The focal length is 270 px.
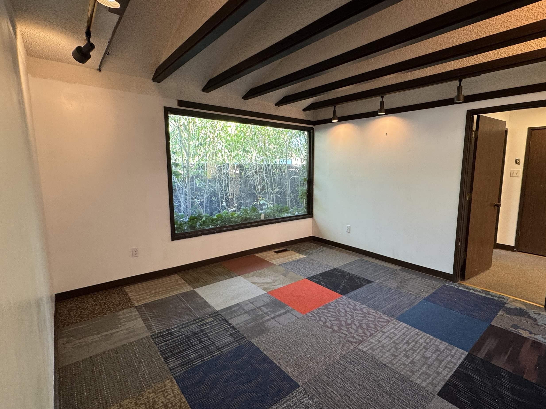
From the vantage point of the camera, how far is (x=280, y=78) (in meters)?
3.10

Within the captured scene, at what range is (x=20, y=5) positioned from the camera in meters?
1.86

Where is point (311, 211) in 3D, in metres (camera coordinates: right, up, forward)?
(0.78, -0.13, 5.15)

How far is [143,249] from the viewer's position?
3459 mm

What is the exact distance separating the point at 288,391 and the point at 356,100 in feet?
11.1

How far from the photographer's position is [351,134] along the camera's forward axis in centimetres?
431

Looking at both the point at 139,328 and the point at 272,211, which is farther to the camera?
the point at 272,211

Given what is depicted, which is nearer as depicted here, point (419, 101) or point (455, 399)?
point (455, 399)

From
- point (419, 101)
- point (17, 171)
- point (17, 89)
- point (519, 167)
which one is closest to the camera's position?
point (17, 171)

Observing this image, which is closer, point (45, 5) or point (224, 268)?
point (45, 5)

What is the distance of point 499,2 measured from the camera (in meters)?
1.47

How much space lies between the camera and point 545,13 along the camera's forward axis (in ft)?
5.53

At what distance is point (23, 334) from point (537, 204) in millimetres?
6144

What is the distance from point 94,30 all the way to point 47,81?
110 cm

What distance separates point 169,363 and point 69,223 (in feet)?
6.35

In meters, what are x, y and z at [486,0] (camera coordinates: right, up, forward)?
(1.30, 1.24, 1.52)

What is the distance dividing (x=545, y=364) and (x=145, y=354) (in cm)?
308

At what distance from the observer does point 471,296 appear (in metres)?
2.94

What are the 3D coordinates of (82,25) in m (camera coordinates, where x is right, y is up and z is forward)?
(-1.41, 1.34, 2.09)

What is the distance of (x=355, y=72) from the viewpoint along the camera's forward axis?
9.52 ft

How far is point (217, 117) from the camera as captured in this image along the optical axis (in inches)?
151

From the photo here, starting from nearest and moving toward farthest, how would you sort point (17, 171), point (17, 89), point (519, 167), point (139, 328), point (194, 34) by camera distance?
point (17, 171) → point (17, 89) → point (194, 34) → point (139, 328) → point (519, 167)

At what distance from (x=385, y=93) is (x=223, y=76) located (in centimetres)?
188
